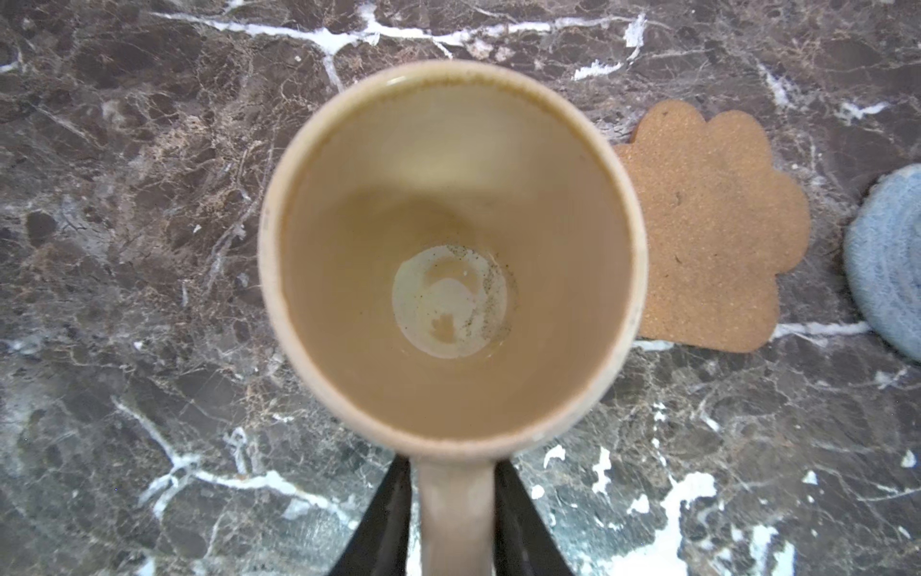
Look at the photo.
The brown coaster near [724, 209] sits 7.3 inches from the gripper's fingertips.
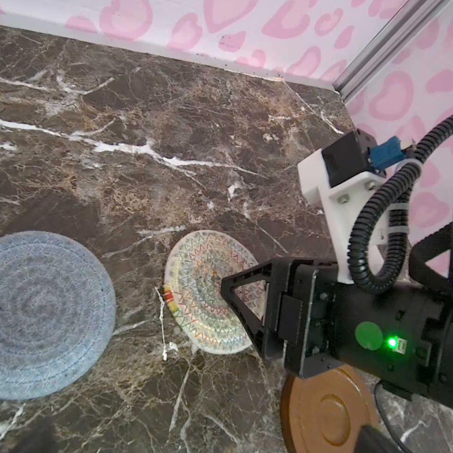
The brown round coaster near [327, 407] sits 9.4 inches from the gripper's fingertips.
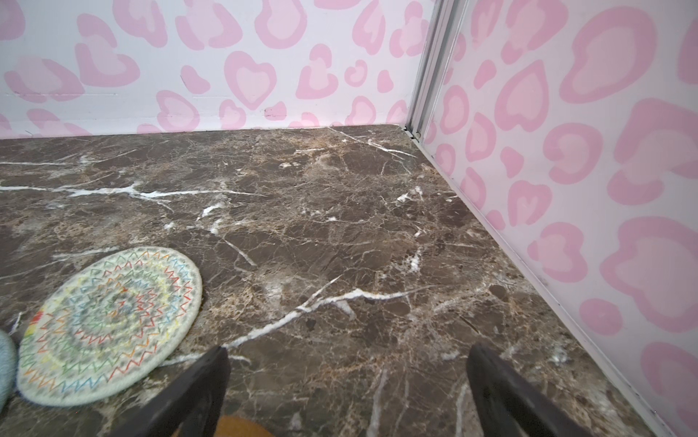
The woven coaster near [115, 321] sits 7.0 inches from the gripper's fingertips.
